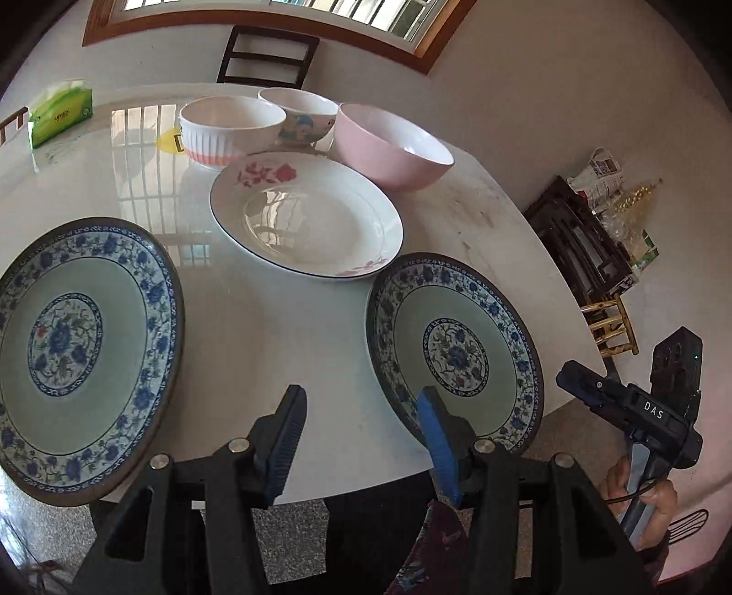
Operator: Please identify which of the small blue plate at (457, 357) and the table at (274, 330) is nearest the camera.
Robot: the table
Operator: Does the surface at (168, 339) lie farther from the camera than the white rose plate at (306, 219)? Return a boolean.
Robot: false
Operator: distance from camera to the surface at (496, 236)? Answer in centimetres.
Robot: 42.7 cm
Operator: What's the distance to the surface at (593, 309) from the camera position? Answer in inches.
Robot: 44.3 in
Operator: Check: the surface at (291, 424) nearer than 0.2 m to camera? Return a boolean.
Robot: true
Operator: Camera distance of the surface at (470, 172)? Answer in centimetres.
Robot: 59.0 cm
